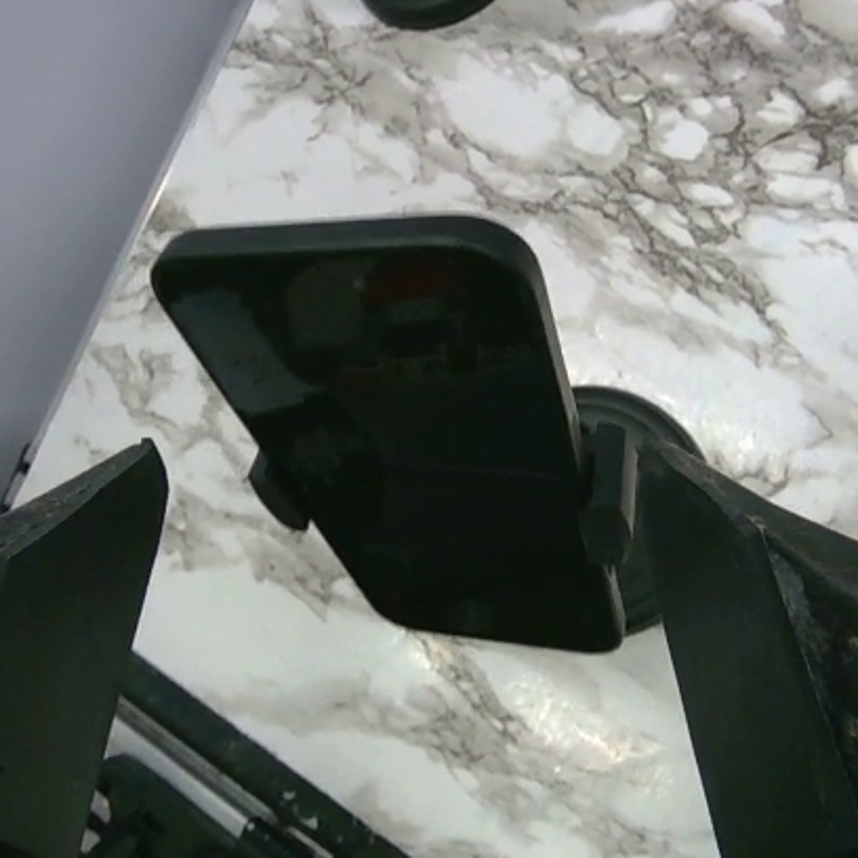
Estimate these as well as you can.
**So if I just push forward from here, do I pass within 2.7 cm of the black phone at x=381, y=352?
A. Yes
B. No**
A

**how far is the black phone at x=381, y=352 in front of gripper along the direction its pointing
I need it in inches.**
0.6 in

